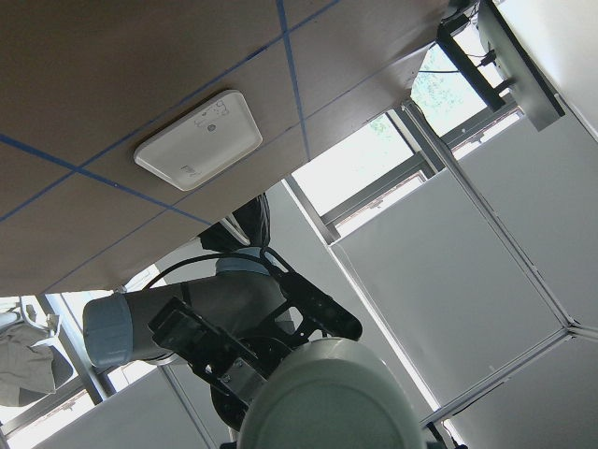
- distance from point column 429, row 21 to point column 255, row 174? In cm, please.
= 59.4
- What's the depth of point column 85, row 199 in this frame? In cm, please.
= 79.8
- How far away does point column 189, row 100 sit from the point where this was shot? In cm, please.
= 70.2
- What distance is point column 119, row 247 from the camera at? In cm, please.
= 113.4
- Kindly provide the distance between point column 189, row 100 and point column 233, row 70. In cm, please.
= 8.6
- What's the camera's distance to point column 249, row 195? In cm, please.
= 141.9
